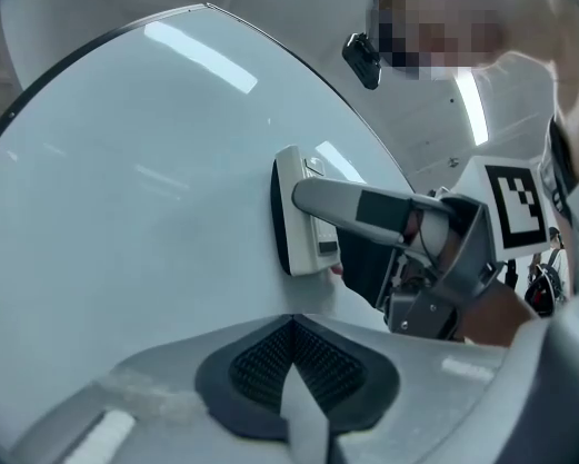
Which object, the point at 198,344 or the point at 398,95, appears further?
the point at 398,95

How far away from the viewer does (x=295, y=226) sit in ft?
0.43

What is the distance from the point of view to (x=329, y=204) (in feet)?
0.35

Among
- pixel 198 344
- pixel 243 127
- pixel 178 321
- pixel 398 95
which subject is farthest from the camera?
pixel 398 95

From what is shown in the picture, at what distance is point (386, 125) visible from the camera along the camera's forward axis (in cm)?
159.4

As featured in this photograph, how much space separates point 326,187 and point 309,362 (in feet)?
0.35

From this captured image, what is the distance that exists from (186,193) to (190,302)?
7.7cm

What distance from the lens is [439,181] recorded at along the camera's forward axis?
1789 mm

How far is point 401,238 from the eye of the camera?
8.8 centimetres

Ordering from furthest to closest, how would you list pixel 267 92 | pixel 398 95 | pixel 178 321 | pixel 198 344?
pixel 398 95
pixel 267 92
pixel 178 321
pixel 198 344

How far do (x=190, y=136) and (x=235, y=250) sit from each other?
0.10 m

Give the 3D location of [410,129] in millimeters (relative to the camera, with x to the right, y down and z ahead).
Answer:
(1444, -1199, 1547)

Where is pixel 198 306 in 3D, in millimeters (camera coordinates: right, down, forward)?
(-60, 50, 99)

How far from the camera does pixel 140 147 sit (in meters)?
0.09

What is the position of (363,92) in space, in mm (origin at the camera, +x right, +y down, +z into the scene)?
(788, -1445, 1360)

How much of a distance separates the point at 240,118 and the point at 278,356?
0.693 feet

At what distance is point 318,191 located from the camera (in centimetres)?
11.2

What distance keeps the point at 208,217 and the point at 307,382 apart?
13.0 cm

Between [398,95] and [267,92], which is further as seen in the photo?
[398,95]

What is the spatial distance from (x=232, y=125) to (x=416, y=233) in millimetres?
182

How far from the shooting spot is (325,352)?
2.77 inches

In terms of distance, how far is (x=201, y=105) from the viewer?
128 mm

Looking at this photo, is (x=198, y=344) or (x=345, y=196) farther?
(x=345, y=196)
